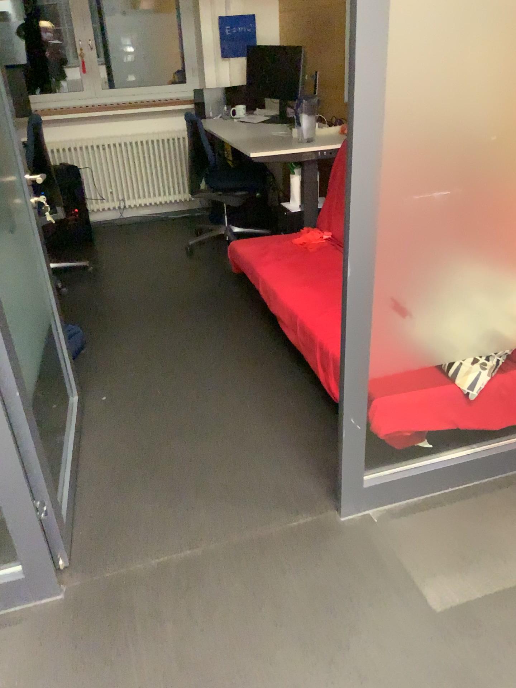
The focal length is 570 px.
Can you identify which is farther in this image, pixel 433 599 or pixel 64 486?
pixel 64 486

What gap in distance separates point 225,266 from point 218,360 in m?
1.18

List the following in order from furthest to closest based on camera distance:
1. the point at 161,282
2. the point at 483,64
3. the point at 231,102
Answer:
the point at 231,102 → the point at 161,282 → the point at 483,64

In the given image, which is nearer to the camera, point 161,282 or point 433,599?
point 433,599

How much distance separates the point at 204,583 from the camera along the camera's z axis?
1700 mm

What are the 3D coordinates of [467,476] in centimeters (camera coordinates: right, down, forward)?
(73, 48, 198)

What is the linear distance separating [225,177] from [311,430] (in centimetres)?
260

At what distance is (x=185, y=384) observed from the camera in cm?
268

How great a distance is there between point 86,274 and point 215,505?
252cm

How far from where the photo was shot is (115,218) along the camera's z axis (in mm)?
4938

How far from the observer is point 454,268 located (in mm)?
1614

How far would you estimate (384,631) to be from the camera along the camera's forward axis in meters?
1.53

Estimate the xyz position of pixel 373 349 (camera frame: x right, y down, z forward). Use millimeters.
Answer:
(342, 38, 1674)

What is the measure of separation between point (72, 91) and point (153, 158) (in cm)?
82

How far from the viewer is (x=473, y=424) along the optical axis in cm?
198

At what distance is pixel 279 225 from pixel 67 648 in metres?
2.86

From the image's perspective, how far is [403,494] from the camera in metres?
1.92

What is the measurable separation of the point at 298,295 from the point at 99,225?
2889 mm

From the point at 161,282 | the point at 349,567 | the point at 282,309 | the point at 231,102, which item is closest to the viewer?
the point at 349,567

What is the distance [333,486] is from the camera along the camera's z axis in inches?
78.1

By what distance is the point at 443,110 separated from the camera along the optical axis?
1386 mm

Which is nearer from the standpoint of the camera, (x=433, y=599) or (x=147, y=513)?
(x=433, y=599)

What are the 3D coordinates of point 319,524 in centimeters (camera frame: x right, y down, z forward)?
(21, 62, 188)
